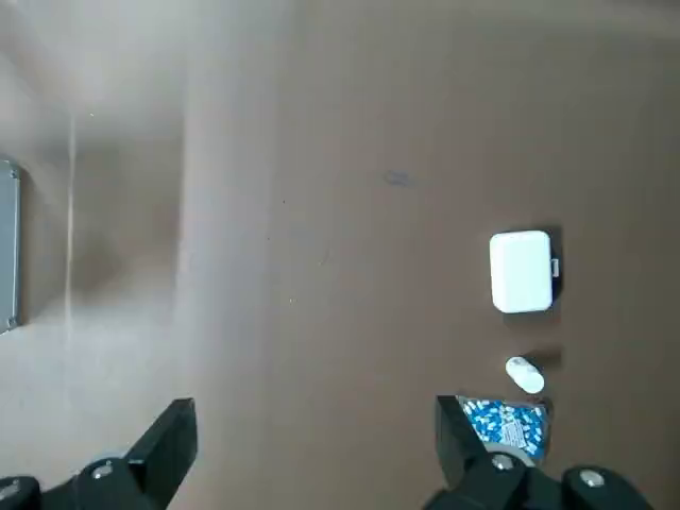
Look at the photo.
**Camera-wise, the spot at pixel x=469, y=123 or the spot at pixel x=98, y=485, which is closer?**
The spot at pixel x=98, y=485.

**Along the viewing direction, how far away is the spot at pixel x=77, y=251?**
About 23.6 inches.

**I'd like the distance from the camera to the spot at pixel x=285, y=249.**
About 23.1 inches.

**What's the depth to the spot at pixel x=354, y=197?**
About 22.7 inches.

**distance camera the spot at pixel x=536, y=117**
About 21.9 inches.

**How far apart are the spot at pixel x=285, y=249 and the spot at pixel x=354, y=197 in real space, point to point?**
About 4.8 inches.

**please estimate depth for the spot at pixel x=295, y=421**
About 24.2 inches.

